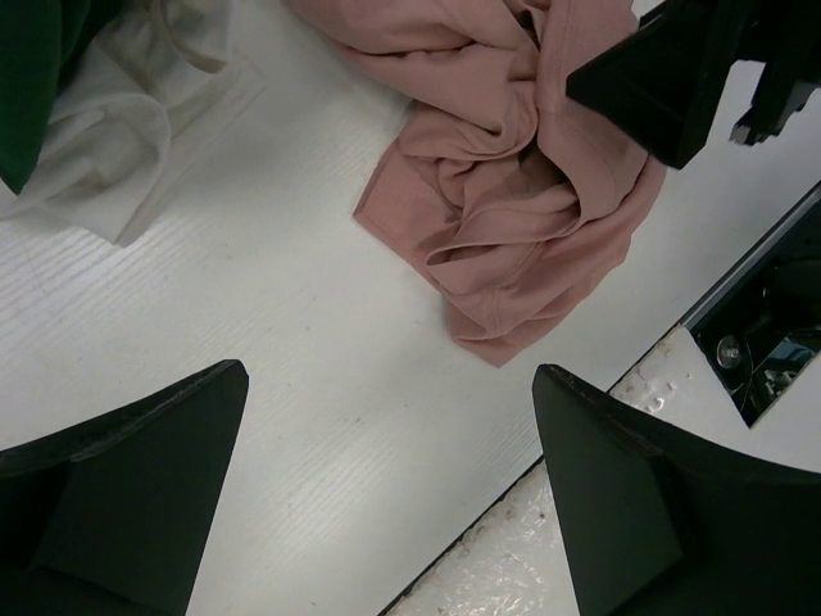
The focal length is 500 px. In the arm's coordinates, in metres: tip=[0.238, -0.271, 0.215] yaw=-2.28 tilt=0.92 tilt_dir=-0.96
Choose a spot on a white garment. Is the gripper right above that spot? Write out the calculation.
White garment: pixel (158, 89)
Going straight down, the gripper lands at: (306, 340)
Gap right in the picture ≈ -0.089 m
Gap up in the picture ≈ 0.145 m
Picture right, in the arm's axes = (cos(yaw), sin(yaw)) = (cos(-2.28), sin(-2.28)) = (-0.651, -0.759)
Picture up, in the arm's axes = (-sin(yaw), cos(yaw)) = (0.759, -0.651)
Move = gap right × picture right + gap up × picture up = -0.089 × (-0.651, -0.759) + 0.145 × (0.759, -0.651) = (0.168, -0.027) m
New position = tip + move = (0.238, -0.271) + (0.168, -0.027) = (0.406, -0.298) m
Distance to move = √(0.168² + (-0.027)²) = 0.170 m
Lined up (within 0.02 m)? 0.170 ≥ 0.02, so no
